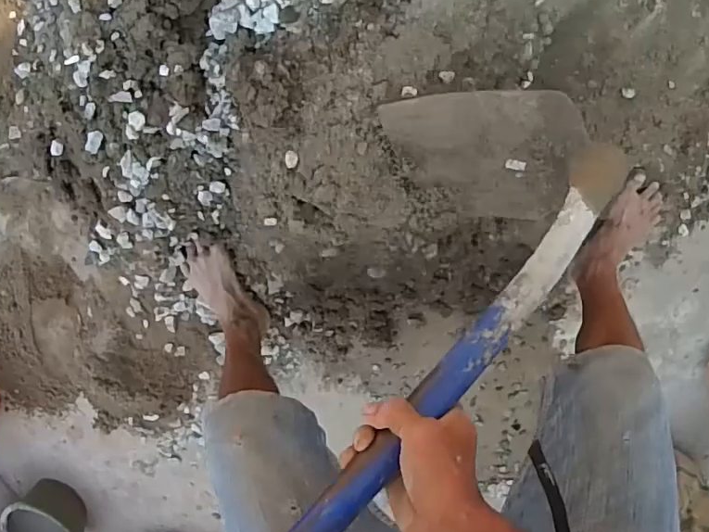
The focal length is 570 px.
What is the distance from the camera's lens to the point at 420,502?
35.7cm

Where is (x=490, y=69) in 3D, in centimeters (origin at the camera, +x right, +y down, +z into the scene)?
(18.8, -28.6, 77.2)

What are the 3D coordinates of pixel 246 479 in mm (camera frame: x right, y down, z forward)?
(-121, 219, 562)

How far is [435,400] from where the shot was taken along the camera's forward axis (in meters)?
0.42

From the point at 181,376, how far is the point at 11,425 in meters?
0.60

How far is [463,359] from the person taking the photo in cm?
42.6

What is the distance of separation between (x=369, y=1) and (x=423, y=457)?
0.58m

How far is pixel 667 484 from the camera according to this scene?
19.63 inches

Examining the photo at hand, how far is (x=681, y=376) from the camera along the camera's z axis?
1.11 metres

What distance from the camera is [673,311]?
1052mm

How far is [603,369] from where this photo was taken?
0.61 metres

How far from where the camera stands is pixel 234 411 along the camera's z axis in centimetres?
64.0

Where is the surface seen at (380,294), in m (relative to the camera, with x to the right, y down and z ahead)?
(0.045, 0.049, 0.988)

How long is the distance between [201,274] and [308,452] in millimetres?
463

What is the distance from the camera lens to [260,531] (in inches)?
21.02
